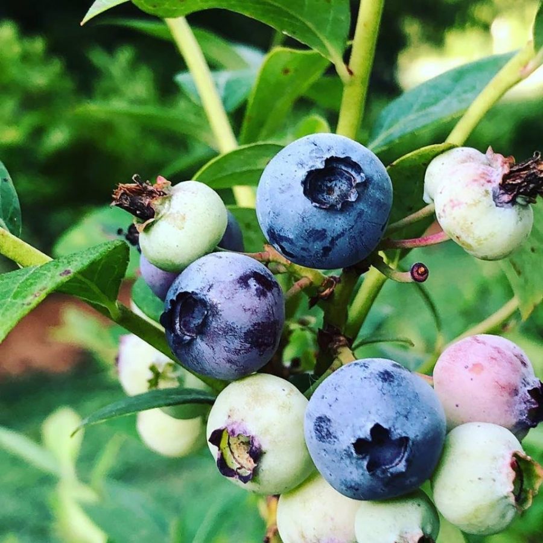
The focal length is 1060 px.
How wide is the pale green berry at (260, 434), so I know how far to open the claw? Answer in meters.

0.013m

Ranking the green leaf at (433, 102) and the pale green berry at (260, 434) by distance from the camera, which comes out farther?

The green leaf

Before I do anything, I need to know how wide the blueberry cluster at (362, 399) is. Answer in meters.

0.051m

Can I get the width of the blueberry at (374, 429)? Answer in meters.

0.014m

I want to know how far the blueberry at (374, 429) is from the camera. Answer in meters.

0.105m

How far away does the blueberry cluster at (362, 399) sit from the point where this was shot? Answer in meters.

0.106m

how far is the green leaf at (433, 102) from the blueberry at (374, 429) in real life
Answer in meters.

0.065m

